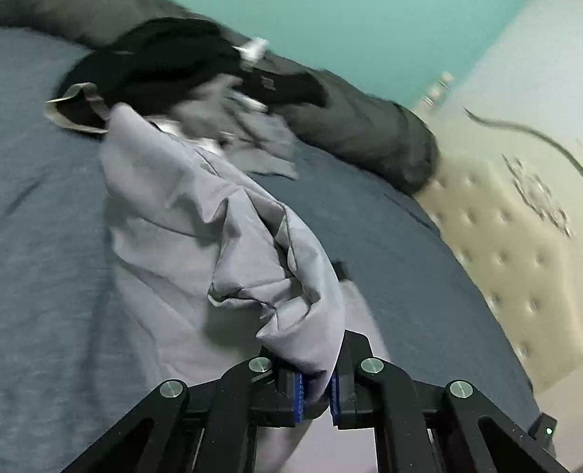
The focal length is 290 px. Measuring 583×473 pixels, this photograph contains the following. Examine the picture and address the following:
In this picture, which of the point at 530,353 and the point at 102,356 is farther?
the point at 530,353

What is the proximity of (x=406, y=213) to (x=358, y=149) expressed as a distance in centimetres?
27.1

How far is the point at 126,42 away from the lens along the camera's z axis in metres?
0.435

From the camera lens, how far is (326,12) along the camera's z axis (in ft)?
2.766

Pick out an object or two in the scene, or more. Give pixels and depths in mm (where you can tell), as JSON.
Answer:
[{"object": "black garment", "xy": [268, 84], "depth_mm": 749}, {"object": "bed", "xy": [7, 144]}]

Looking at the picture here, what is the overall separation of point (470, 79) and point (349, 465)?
1.438 meters

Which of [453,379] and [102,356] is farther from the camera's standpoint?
[453,379]

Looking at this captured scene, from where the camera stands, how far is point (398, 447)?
0.153 feet

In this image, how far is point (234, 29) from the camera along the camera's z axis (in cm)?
82.8

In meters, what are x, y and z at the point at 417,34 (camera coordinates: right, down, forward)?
(0.502, -0.846, 0.931)

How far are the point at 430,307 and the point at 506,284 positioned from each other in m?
0.346

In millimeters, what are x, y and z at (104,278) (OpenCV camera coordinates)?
(-200, 44, 268)

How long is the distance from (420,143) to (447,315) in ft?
2.124

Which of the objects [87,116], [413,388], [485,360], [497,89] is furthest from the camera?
[497,89]

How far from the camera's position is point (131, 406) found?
0.202 meters

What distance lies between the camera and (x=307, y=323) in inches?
3.23

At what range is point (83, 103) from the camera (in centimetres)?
37.2

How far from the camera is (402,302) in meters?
0.580
